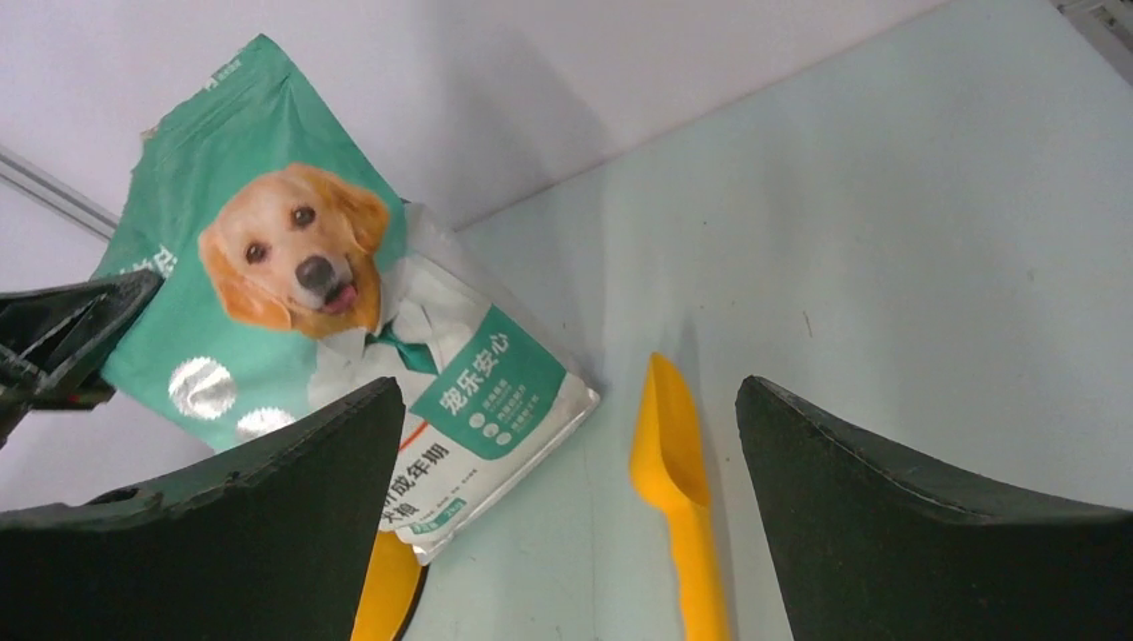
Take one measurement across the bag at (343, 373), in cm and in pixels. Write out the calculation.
Actual span: about 34.0 cm
Edges: (141, 159), (478, 515)
Apparent span = sqrt((478 - 141)^2 + (515 - 159)^2) = 490 px
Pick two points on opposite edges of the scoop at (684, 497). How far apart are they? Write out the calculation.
Actual span: about 4.3 cm
Edges: (650, 504), (710, 493)
Apparent span = sqrt((710 - 650)^2 + (504 - 493)^2) = 61 px
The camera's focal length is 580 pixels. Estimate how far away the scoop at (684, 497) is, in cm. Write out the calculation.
Distance = focal length * actual span / apparent span = 580 * 4.3 / 61 = 40.9 cm
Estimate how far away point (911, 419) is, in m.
0.360
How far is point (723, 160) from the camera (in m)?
0.589
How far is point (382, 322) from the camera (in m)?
0.372
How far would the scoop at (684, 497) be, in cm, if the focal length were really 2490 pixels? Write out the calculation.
Distance = focal length * actual span / apparent span = 2490 * 4.3 / 61 = 175.5 cm
